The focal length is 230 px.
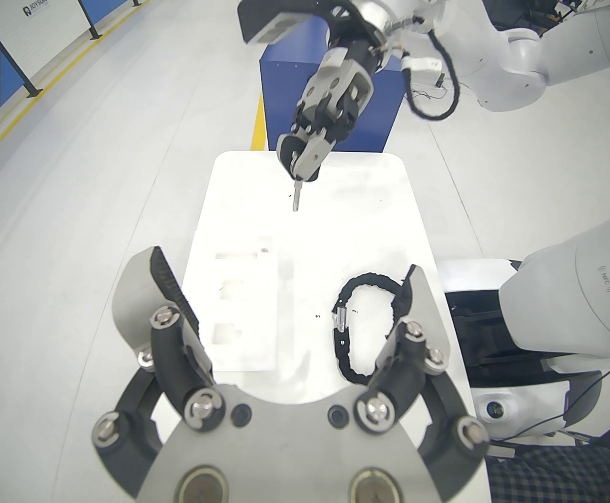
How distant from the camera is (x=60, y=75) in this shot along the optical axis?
2292 mm

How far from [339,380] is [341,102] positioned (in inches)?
17.24

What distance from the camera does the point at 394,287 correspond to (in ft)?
1.621

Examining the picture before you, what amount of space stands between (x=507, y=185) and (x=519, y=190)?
0.087 metres

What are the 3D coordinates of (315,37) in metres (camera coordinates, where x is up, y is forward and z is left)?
(0.693, 0.686, -0.076)

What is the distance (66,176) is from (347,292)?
214.0 centimetres

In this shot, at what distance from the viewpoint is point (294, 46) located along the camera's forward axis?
650mm

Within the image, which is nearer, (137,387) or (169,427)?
(137,387)

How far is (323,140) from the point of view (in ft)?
0.740

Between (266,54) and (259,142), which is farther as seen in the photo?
(259,142)

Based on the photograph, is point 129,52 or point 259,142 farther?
point 129,52

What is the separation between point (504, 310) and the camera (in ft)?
1.522

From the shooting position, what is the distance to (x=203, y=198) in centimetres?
143.5

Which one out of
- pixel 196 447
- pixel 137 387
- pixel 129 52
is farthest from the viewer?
pixel 129 52

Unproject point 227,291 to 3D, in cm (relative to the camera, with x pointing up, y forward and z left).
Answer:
(-7.6, 48.2, 13.6)

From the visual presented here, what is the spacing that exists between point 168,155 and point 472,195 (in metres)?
2.132

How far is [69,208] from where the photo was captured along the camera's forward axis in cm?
140.4

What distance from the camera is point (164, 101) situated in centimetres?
193.9

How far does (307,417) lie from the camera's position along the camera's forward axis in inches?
2.28

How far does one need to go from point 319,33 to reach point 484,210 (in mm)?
1438

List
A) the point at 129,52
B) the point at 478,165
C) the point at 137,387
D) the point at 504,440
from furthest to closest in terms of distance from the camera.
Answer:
the point at 129,52 > the point at 478,165 > the point at 504,440 > the point at 137,387

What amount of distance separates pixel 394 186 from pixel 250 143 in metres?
1.340

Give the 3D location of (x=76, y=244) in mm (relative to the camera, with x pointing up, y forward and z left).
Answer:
(71, 1280, 1275)
